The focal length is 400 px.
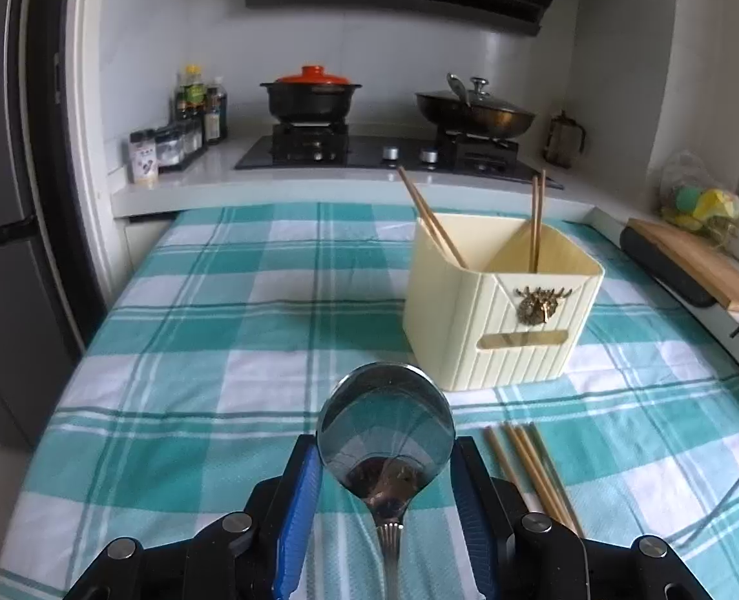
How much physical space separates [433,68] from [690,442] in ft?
4.012

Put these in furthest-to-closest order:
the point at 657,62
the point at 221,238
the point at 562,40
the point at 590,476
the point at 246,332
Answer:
the point at 562,40 → the point at 657,62 → the point at 221,238 → the point at 246,332 → the point at 590,476

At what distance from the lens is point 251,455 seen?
11.08 inches

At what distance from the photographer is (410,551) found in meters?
0.225

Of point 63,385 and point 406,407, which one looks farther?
point 63,385

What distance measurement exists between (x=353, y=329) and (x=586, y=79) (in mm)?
1231

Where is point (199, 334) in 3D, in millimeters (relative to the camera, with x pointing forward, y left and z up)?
(405, 185, -34)

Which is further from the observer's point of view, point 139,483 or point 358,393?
point 139,483

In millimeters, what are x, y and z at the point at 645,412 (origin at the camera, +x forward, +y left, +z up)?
(341, -296, -112)

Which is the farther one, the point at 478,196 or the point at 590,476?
the point at 478,196

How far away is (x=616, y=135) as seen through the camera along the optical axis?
37.34 inches

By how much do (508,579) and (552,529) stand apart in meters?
0.015

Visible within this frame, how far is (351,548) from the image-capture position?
224 millimetres

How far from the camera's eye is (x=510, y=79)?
3.772ft

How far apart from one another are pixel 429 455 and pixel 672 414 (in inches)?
15.36

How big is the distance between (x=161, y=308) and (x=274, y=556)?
448 mm

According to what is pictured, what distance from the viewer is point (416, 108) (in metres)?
1.192

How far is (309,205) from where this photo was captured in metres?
0.725

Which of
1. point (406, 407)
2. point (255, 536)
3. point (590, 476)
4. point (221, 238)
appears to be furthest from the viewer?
point (221, 238)

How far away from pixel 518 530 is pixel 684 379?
0.489m

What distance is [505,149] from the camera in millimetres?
955

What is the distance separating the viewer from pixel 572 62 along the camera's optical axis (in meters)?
1.094

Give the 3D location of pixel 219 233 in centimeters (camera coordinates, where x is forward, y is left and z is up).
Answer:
(63.0, 25.0, 11.5)
